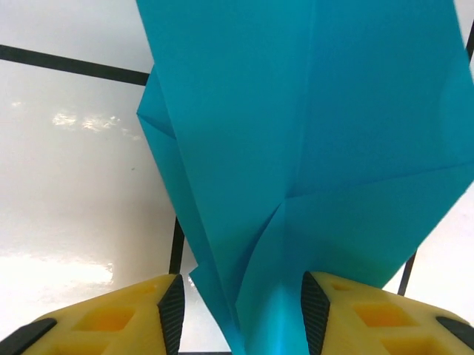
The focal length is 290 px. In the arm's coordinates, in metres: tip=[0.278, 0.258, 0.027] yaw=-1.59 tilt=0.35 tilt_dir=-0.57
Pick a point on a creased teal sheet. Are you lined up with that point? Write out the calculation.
Creased teal sheet: pixel (262, 159)
Going straight down, the gripper lands at: (242, 286)
Offset right in the image ≈ 0.006 m
Offset up in the image ≈ 0.041 m
Image right, in the arm's axes = (cos(yaw), sin(yaw)) = (cos(-1.59), sin(-1.59)) = (-0.019, -1.000)
Image up, in the arm's axes = (-sin(yaw), cos(yaw)) = (1.000, -0.019)
Move = offset right × image right + offset up × image up = 0.006 × (-0.019, -1.000) + 0.041 × (1.000, -0.019) = (0.041, -0.007) m
Goal = tip + move = (0.278, 0.258) + (0.041, -0.007) = (0.319, 0.251) m
Length of the move = √(0.041² + (-0.007)²) = 0.042 m
Lined up (within 0.02 m)? 0.042 ≥ 0.02, so no
